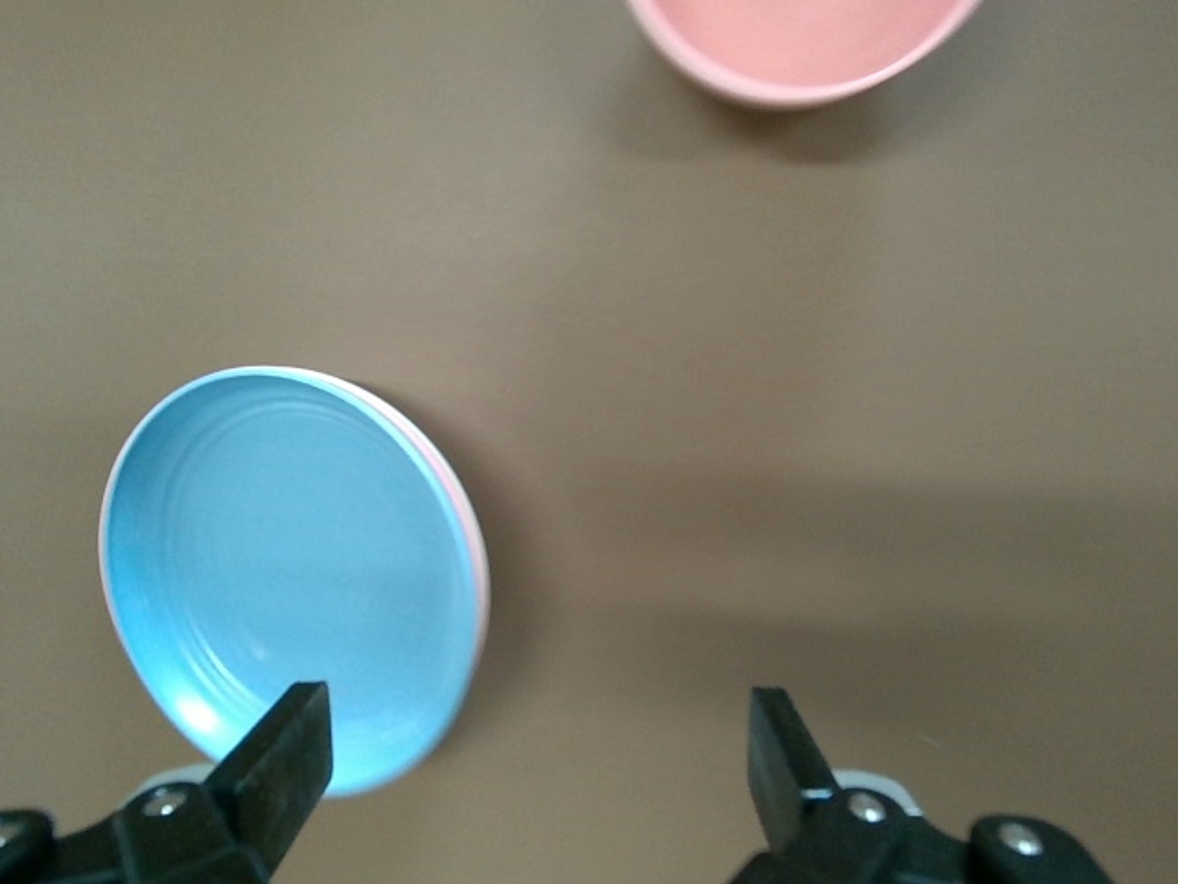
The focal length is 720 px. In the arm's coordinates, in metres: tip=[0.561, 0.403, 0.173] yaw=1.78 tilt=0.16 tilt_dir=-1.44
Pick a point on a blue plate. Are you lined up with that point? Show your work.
Blue plate: at (288, 535)
Spot straight below the gripper: (627, 532)
Error right in the image ~ -0.157 m
Error up in the image ~ 0.002 m
Image right, in the arm's axes = (cos(yaw), sin(yaw)) = (cos(1.78), sin(1.78)) = (-0.208, 0.978)
Image up, in the arm's axes = (-sin(yaw), cos(yaw)) = (-0.978, -0.208)
Move = error right * image right + error up * image up = -0.157 * (-0.208, 0.978) + 0.002 * (-0.978, -0.208) = (0.031, -0.154) m
New position = tip + move = (0.561, 0.403) + (0.031, -0.154) = (0.592, 0.249) m
Length of the move = sqrt(0.031**2 + (-0.154)**2) = 0.157 m
Lined up (within 0.02 m)? 0.157 >= 0.02, so no
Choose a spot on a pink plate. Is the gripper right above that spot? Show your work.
Pink plate: at (766, 54)
Spot straight below the gripper: (627, 532)
Error right in the image ~ 0.060 m
Error up in the image ~ 0.204 m
Image right, in the arm's axes = (cos(yaw), sin(yaw)) = (cos(1.78), sin(1.78)) = (-0.208, 0.978)
Image up, in the arm's axes = (-sin(yaw), cos(yaw)) = (-0.978, -0.208)
Move = error right * image right + error up * image up = 0.060 * (-0.208, 0.978) + 0.204 * (-0.978, -0.208) = (-0.212, 0.016) m
New position = tip + move = (0.561, 0.403) + (-0.212, 0.016) = (0.349, 0.419) m
Length of the move = sqrt((-0.212)**2 + 0.016**2) = 0.213 m
Lined up (within 0.02 m)? 0.213 >= 0.02, so no
